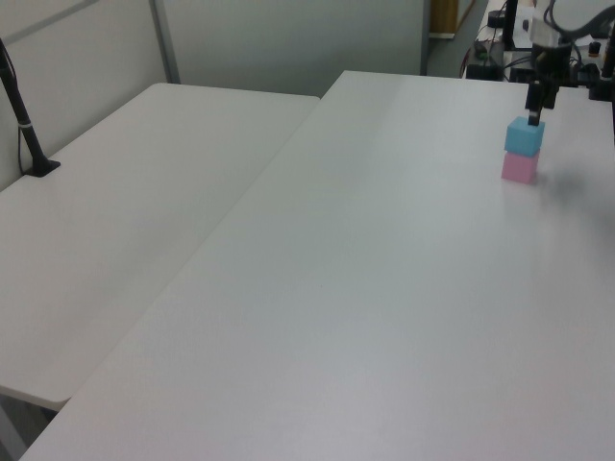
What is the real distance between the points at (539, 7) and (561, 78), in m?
0.20
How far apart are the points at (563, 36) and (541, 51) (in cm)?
4.9
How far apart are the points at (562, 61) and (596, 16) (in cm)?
19.3
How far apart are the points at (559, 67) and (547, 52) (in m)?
0.04
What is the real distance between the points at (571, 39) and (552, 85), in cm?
9.9
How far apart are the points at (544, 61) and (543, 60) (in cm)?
0.3
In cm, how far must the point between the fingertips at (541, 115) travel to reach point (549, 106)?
4.3
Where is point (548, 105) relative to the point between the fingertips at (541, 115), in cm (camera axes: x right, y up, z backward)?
2.4, 2.8, -2.3
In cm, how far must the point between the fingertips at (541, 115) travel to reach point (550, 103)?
4.5
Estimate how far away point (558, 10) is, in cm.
100.3
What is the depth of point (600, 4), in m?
0.96
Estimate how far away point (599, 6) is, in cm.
96.0
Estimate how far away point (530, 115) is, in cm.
122.6
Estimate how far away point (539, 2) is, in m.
1.12
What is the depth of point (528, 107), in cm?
120.1
